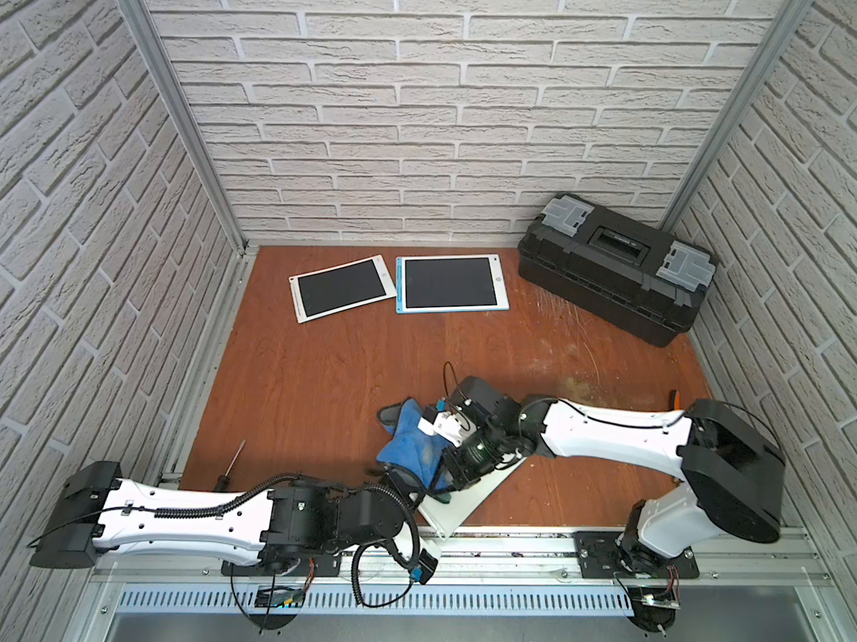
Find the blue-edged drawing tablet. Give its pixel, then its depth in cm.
(423, 283), 113.8 cm
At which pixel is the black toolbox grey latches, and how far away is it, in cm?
(652, 285), 92.7 cm
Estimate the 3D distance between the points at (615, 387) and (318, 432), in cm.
64.3
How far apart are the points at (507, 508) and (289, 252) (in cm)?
84.5
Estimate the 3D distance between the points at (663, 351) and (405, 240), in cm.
71.6
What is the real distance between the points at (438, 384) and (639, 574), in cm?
48.2
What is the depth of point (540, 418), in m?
0.60
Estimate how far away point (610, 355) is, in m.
1.01
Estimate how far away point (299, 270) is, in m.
1.17
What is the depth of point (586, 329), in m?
1.06
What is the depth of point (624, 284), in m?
0.95
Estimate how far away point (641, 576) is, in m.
0.73
